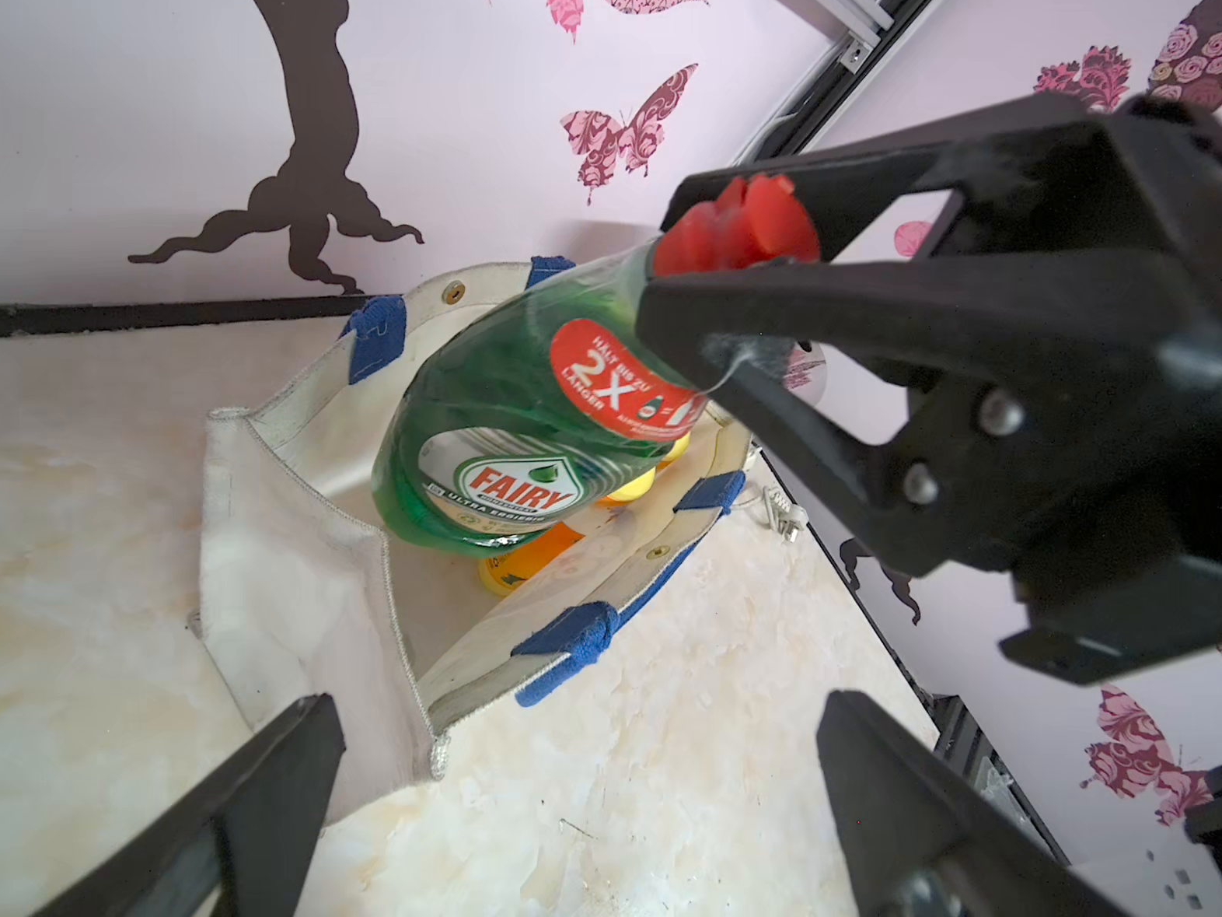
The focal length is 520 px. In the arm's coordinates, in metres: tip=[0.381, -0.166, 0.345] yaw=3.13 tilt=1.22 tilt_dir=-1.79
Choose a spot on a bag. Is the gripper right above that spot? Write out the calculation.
Bag: at (349, 614)
Where the gripper would land: (311, 848)
Offset right in the picture ≈ -0.032 m, after correcting for the viewing angle (in raw pixels, the point is right of the landing spot)
Offset up in the picture ≈ 0.059 m
Picture right, in the arm's axes = (cos(yaw), sin(yaw)) = (cos(3.13), sin(3.13)) = (-1.000, 0.012)
Picture up, in the arm's axes = (-sin(yaw), cos(yaw)) = (-0.012, -1.000)
Move = offset right × picture right + offset up × picture up = -0.032 × (-1.000, 0.012) + 0.059 × (-0.012, -1.000) = (0.031, -0.059) m
Goal = tip + move = (0.381, -0.166) + (0.031, -0.059) = (0.412, -0.225) m
Distance to move = √(0.031² + (-0.059)²) = 0.067 m
Lined up (within 0.02 m)? 0.067 ≥ 0.02, so no
